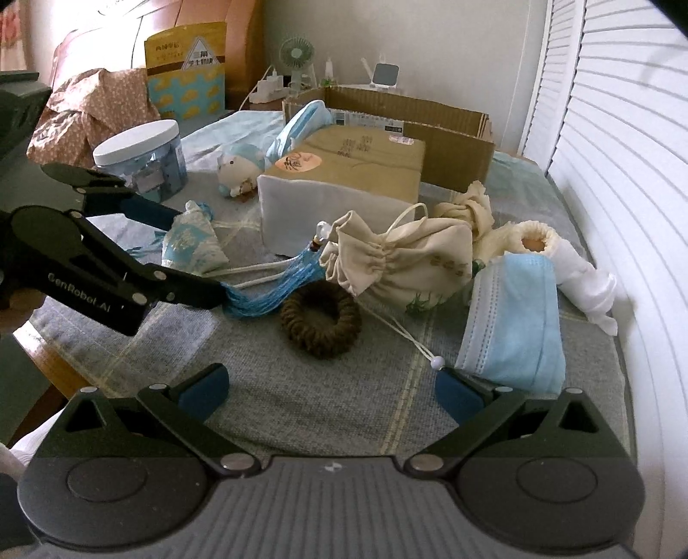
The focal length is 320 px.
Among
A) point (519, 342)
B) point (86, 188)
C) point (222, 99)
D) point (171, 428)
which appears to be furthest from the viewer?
point (222, 99)

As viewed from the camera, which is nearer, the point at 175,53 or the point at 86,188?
the point at 86,188

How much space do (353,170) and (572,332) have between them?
18.4 centimetres

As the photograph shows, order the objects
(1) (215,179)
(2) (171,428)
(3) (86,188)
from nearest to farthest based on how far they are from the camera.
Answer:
(2) (171,428)
(3) (86,188)
(1) (215,179)

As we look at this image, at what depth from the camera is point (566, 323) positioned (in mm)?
181

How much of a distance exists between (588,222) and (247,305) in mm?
369

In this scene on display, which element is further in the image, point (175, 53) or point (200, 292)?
point (175, 53)

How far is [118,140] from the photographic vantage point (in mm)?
252

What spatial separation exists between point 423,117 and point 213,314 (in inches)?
14.41

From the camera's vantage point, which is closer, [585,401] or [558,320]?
[585,401]

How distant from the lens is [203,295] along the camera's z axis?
0.17 meters

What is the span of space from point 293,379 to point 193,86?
3.142 feet

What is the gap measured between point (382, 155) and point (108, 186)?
20.0 centimetres

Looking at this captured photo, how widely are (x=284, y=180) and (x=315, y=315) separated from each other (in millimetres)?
80

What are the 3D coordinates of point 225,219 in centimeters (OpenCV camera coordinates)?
(-9.1, -6.4, 25.5)

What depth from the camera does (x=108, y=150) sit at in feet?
0.77

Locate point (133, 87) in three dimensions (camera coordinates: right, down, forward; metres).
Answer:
(-0.568, -0.591, 0.632)

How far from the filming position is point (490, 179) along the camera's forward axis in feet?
1.09

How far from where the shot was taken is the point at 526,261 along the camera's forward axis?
163 millimetres

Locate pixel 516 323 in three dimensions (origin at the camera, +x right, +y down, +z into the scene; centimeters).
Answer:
(9.1, 1.3, 14.1)

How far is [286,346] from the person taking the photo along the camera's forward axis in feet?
0.55

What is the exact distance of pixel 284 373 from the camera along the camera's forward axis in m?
0.15

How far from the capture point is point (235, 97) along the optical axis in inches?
32.99
